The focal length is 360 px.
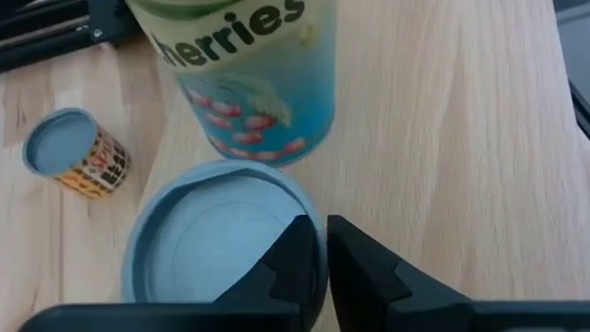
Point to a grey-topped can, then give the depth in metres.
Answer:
(281, 206), 0.117 metres

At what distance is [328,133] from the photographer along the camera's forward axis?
0.165 m

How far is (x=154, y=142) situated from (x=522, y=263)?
30.9 centimetres

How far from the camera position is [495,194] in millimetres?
148

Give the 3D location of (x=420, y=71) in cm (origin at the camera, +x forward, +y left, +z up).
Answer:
(17.6, -6.2, 4.6)

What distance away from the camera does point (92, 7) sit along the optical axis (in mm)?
389

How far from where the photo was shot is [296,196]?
0.373 ft

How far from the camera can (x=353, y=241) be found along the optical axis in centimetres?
8.5

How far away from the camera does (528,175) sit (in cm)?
15.0

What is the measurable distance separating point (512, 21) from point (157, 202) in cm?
19.2

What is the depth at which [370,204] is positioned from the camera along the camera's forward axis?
0.491ft

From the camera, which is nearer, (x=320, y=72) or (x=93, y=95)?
(x=320, y=72)

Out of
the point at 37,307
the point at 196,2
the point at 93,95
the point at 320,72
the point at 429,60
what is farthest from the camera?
the point at 93,95

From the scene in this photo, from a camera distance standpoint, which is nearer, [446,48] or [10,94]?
[446,48]

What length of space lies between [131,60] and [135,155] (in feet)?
0.390

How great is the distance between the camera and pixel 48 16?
0.402 m

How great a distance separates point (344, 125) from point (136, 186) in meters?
0.234

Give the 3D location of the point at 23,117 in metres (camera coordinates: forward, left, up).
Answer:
(0.366, 0.288, 0.051)
